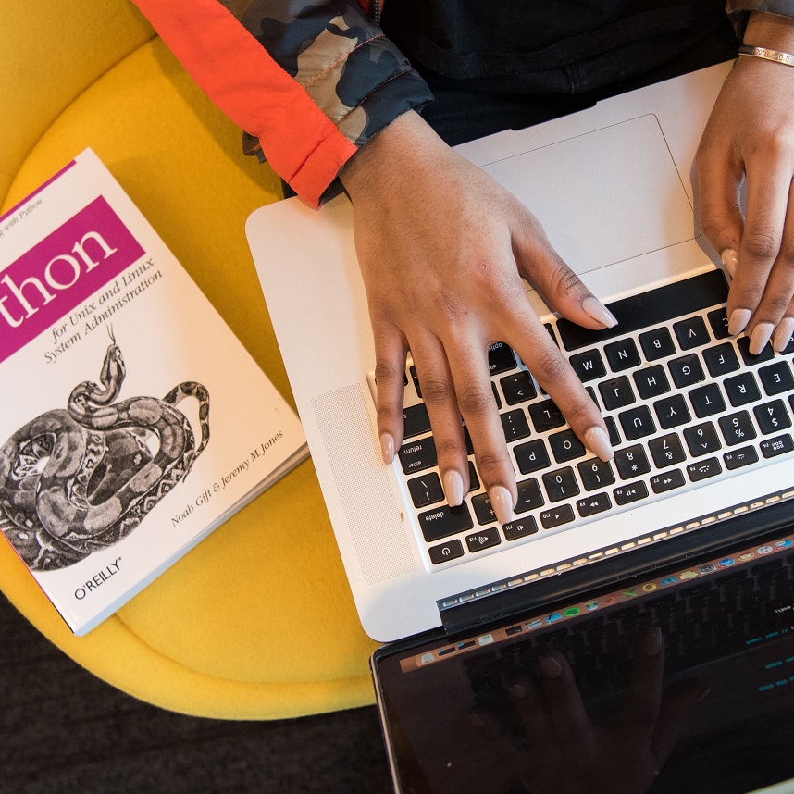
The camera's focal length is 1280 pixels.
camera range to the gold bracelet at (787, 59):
24.5in
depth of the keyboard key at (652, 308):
24.5in
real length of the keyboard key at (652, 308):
3.3in
